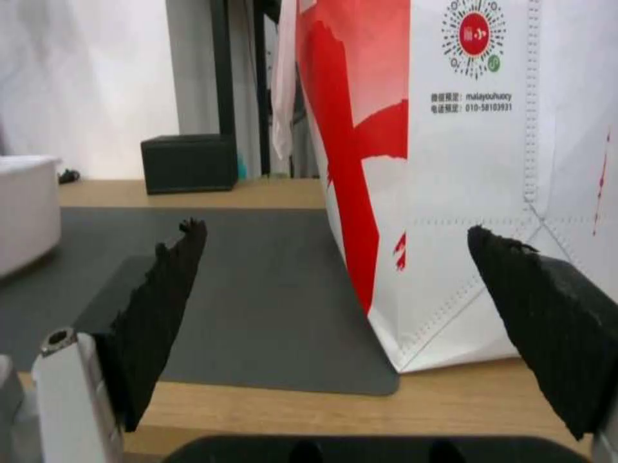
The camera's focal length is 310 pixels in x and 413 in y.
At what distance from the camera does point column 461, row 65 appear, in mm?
219 millimeters

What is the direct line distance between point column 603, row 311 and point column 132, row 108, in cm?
100.8 centimeters

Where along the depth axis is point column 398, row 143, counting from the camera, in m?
0.231 meters

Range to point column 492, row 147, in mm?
226 millimeters

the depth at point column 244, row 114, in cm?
146.1 centimeters

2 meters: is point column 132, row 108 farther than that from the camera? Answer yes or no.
No

